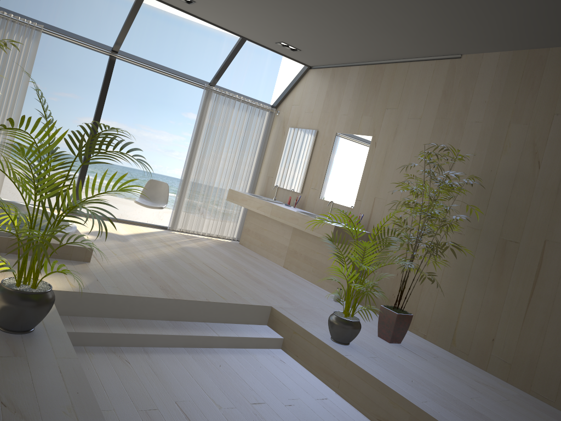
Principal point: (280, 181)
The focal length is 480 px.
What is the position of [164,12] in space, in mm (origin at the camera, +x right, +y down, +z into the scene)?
(-3890, -5645, 16204)

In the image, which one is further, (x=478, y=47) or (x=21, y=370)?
(x=478, y=47)

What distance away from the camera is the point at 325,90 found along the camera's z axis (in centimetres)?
653

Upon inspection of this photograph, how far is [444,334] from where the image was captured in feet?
14.3

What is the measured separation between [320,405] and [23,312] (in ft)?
6.25

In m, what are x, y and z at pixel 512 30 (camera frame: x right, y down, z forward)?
(1.90, -1.23, 3.96)

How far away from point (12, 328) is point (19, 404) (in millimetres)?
666

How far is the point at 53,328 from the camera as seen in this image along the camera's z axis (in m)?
2.66

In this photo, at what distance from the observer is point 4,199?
200 inches

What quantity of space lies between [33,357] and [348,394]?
6.72 feet

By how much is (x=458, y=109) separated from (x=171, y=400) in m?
3.64

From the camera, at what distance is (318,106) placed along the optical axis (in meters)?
6.59

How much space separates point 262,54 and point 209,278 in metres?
13.8

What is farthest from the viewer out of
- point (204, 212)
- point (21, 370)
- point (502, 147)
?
point (204, 212)

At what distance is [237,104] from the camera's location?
23.0 ft

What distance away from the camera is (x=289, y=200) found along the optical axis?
6.43 metres

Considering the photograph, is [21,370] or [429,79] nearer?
[21,370]

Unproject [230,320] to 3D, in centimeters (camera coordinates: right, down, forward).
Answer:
(-41, 116, 404)

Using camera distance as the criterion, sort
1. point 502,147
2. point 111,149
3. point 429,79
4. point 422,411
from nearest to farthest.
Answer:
point 422,411 → point 502,147 → point 429,79 → point 111,149

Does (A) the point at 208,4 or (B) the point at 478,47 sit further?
(A) the point at 208,4

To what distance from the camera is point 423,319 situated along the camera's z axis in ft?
15.0

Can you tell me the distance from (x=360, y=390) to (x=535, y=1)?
2.94m

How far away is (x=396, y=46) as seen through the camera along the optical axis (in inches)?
200
